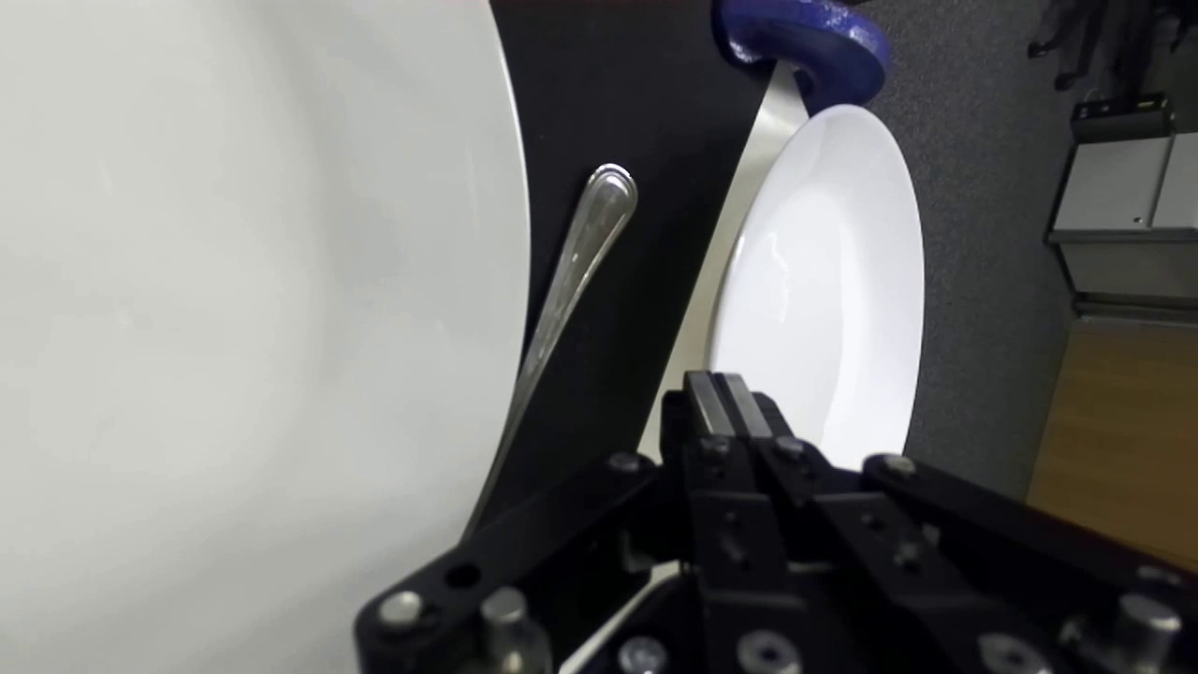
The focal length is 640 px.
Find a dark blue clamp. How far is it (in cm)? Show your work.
Position in the image: (815, 48)
Endpoints: (723, 57), (890, 57)
Apparent size = 890 - 723 = 167 px
True size ≈ 6.0 cm
Depth = focal length · true size / apparent size = 640 · 6.0 / 167 = 23.0 cm
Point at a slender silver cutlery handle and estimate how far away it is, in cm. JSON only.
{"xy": [581, 256], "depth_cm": 18.4}
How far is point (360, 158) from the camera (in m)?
0.130
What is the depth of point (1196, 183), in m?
2.447
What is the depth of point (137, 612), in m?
0.118
